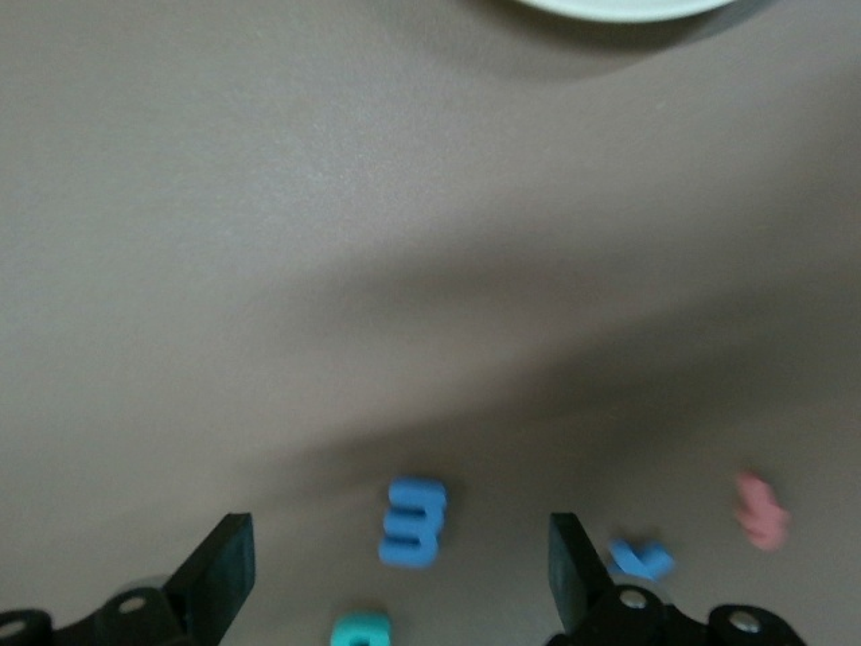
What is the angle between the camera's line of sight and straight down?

11°.

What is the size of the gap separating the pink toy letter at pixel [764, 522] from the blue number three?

5in.

